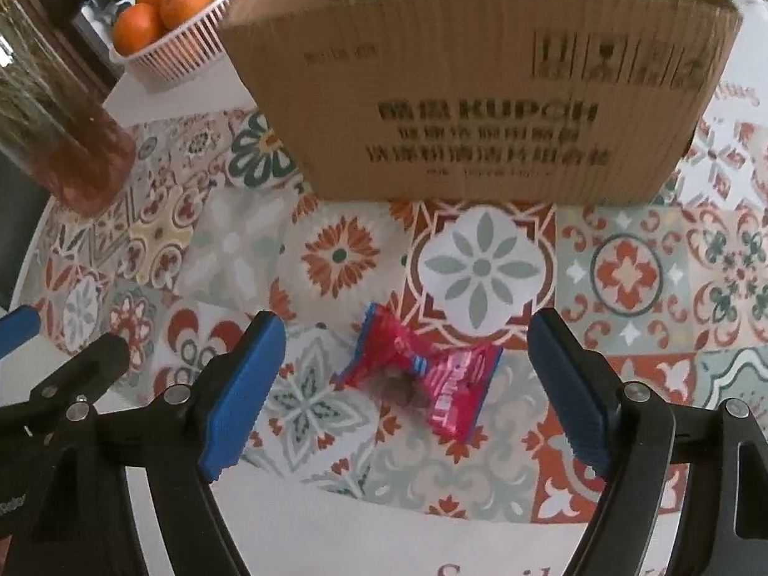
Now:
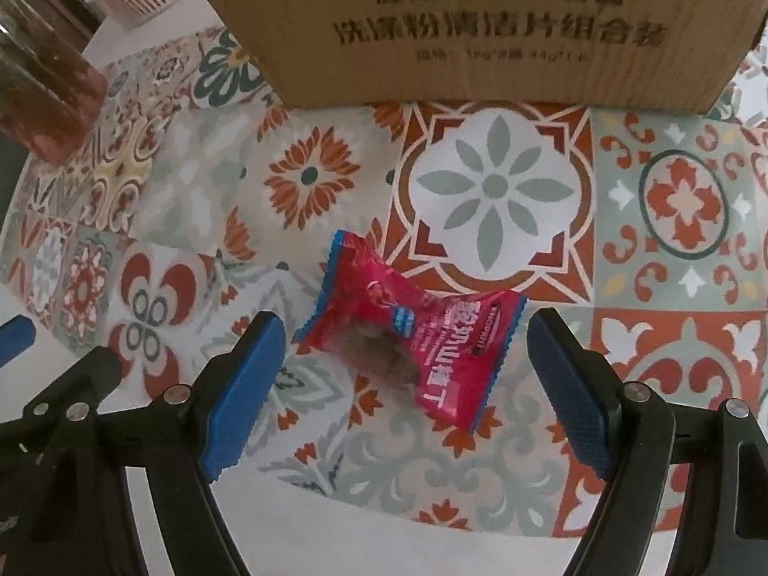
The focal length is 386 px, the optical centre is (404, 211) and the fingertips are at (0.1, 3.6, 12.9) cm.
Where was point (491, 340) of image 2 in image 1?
[479, 377]
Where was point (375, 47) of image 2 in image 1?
[396, 165]
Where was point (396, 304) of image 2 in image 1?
[413, 353]
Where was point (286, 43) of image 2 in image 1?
[326, 156]
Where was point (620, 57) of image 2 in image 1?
[576, 172]
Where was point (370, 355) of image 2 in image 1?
[393, 390]
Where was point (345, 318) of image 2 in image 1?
[374, 364]
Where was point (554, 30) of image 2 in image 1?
[527, 158]
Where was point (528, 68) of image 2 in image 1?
[508, 180]
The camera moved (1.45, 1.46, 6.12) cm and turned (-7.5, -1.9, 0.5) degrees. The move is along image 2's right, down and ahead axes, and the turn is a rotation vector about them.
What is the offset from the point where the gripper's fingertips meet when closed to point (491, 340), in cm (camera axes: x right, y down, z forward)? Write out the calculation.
In image 1: (479, 377)
Lens distortion: too large to triangulate
Depth by eye ≈ 12.7 cm
Right of the camera ≈ 3.0 cm
Down from the camera ≈ 4.5 cm
From the fingertips = (right, down, depth) - fingertips = (3.0, 4.5, 12.7) - (0.1, 3.6, 12.9) = (2.9, 0.9, -0.2) cm
Would closing now pinch that exact spot? maybe
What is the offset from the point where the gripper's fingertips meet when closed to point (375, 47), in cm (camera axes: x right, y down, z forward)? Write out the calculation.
In image 1: (396, 165)
Lens distortion: too large to triangulate
Depth by eye ≈ 15.3 cm
Right of the camera ≈ -1.2 cm
Down from the camera ≈ -7.0 cm
From the fingertips = (right, down, depth) - fingertips = (-1.2, -7.0, 15.3) - (0.1, 3.6, 12.9) = (-1.3, -10.6, 2.4) cm
Would closing now pinch that exact spot? no
